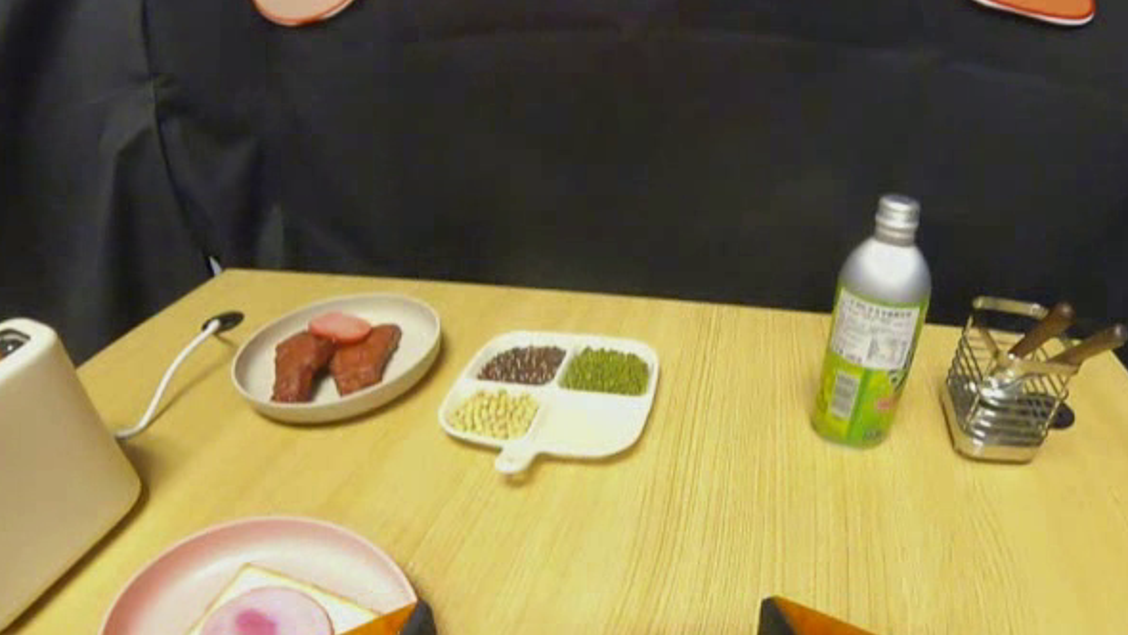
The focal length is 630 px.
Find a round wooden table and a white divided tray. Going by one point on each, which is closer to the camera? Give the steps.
Round wooden table: at (855, 544), depth: about 35.5 cm
White divided tray: at (587, 419), depth: about 47.0 cm
Comparison: 35.5 < 47.0
Closer: round wooden table
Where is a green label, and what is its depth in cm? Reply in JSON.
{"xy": [874, 349], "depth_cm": 38.9}
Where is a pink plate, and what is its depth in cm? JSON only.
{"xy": [205, 582], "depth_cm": 31.0}
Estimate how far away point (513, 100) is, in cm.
69.7
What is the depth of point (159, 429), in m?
0.487
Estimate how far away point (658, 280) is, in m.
0.772
